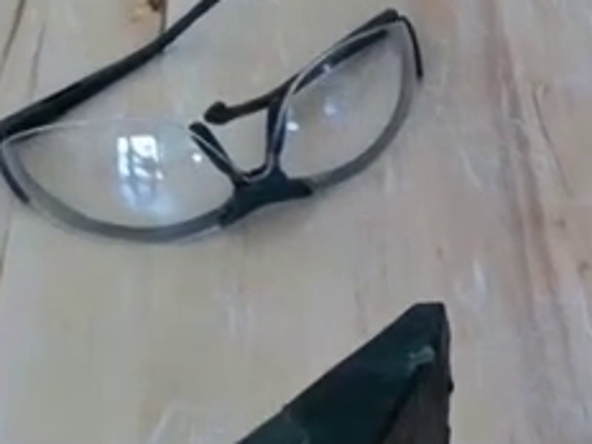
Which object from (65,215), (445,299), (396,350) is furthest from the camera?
(65,215)

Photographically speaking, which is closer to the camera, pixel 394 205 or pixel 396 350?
pixel 396 350

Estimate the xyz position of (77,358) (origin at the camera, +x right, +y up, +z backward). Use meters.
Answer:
(-0.060, -0.039, -0.256)

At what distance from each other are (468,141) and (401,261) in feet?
0.173

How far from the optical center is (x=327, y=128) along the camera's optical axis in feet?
0.952

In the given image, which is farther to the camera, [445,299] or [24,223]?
[24,223]

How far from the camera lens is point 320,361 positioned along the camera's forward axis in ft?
0.803

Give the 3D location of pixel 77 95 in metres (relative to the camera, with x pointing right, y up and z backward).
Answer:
(-0.072, 0.044, -0.309)

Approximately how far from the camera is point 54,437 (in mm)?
244

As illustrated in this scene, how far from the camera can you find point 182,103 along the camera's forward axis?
0.304m

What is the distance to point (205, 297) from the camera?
0.261 m

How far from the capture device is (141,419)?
0.798 feet

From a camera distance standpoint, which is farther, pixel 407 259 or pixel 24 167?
pixel 24 167

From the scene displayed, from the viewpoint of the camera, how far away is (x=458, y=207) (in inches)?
10.49

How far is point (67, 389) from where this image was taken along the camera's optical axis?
0.824ft

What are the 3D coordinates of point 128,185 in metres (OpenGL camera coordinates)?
(-0.052, 0.012, -0.287)

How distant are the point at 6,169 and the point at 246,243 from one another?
0.266 ft

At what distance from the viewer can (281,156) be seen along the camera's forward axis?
28.6cm

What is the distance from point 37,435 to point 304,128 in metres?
0.123

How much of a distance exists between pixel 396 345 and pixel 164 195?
202mm

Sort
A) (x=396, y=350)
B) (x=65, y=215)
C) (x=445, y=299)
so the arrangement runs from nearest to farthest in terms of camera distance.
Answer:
(x=396, y=350) < (x=445, y=299) < (x=65, y=215)

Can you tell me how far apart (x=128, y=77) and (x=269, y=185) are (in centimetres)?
7.7

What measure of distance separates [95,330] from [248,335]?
44mm
